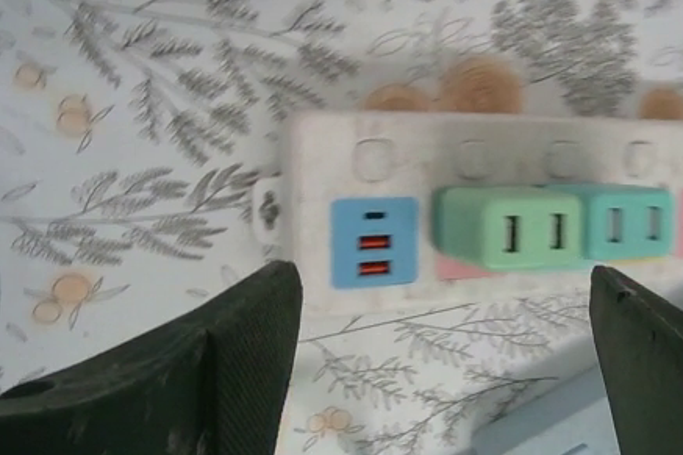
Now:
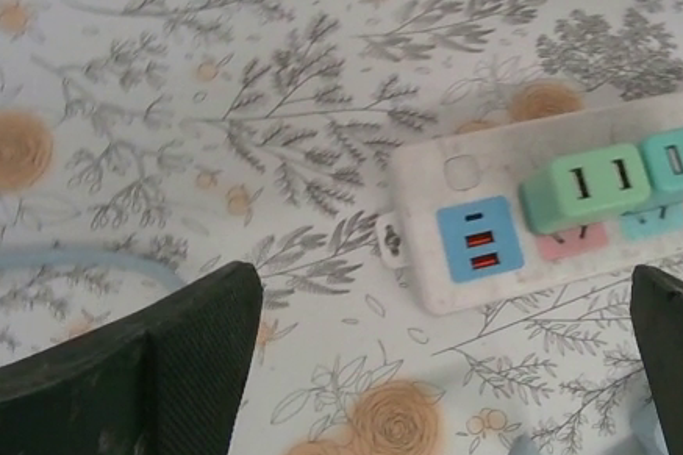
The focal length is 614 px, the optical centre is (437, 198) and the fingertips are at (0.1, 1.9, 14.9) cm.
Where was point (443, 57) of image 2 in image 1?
out of view
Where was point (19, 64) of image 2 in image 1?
out of view
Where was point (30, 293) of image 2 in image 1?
out of view
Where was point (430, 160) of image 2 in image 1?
[341, 137]
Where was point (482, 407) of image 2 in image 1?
[327, 405]
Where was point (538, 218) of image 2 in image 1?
[449, 239]
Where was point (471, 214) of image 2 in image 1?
[372, 212]
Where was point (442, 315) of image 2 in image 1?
[311, 318]
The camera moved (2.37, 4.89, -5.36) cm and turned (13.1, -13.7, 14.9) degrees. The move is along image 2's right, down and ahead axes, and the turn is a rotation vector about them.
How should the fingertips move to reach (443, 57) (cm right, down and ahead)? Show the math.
In image 1: out of view, so can't triangulate
Depth by eye ≈ 32.3 cm
Right of the camera = (x - centre x) * depth / focal length = (443 - 437) * 32.3 / 614 = 0.3 cm
Down from the camera = (y - centre y) * depth / focal length = (57 - 198) * 32.3 / 614 = -7.4 cm
From the fingertips = (right, down, depth) - fingertips = (0.3, -7.4, 32.3) - (0.1, 1.9, 14.9) = (0.2, -9.3, 17.4) cm
Between the fingers? no
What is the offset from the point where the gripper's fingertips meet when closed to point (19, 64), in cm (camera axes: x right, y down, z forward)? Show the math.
In image 1: out of view, so can't triangulate
Depth by eye ≈ 28.9 cm
Right of the camera ≈ -20.0 cm
Down from the camera ≈ -6.4 cm
From the fingertips = (right, down, depth) - fingertips = (-20.0, -6.4, 28.9) - (0.1, 1.9, 14.9) = (-20.1, -8.3, 14.0) cm
Between the fingers? no
